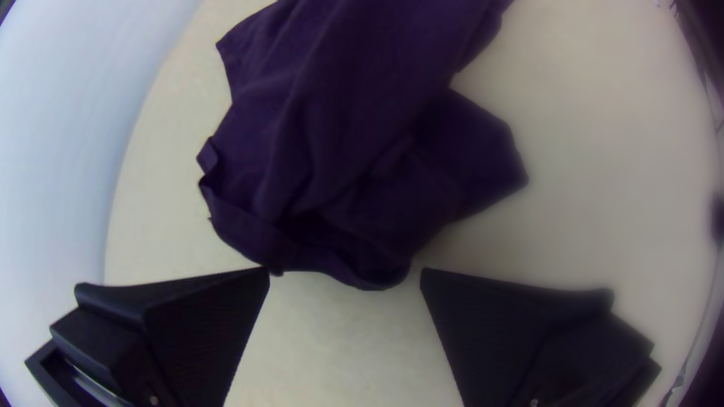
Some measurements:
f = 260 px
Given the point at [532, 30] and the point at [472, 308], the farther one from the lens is the point at [532, 30].
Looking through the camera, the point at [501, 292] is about 57 mm away.
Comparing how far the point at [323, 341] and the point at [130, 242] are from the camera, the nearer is the point at [323, 341].
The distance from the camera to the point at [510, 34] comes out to 124 mm.
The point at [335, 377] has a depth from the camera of 144 mm.
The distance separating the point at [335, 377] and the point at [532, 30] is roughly 281 mm.
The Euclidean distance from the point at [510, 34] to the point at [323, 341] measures 246 mm.
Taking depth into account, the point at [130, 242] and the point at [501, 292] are 382 mm apart.
